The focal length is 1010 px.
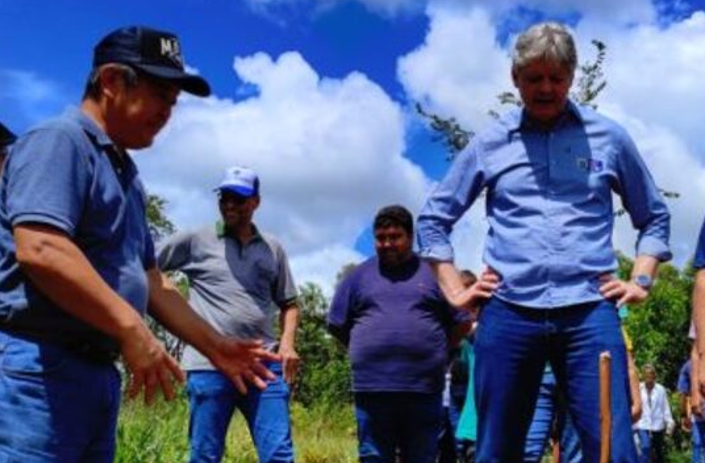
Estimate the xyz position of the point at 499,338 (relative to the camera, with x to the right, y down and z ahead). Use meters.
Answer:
(0.53, 0.39, 3.66)

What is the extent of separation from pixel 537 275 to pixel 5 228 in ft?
6.03

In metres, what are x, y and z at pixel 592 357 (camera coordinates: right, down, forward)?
(0.86, 0.45, 3.56)

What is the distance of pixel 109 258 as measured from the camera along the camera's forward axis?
8.86 feet

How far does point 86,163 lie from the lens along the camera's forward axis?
2587mm

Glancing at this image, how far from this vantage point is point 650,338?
81.1 feet

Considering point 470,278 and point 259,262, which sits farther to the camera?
point 470,278

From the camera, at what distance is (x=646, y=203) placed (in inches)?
152

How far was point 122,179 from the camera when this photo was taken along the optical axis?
2.81m

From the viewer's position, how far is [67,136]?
2.59 meters

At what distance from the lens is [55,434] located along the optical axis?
254 centimetres

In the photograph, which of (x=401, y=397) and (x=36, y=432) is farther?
(x=401, y=397)

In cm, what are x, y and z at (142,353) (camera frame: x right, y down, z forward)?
(-49, 29, 247)

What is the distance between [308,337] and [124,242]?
21972 millimetres

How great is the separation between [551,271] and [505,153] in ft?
1.77

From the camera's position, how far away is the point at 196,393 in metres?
5.38

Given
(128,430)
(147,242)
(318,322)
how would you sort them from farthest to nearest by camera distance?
(318,322) > (128,430) > (147,242)

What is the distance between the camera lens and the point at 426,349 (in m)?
5.93

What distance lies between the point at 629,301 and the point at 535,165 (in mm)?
626

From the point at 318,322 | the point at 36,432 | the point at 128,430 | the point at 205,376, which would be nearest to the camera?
the point at 36,432

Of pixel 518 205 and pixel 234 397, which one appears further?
pixel 234 397

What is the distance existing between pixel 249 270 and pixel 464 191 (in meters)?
2.03

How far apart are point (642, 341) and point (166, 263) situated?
68.1 ft
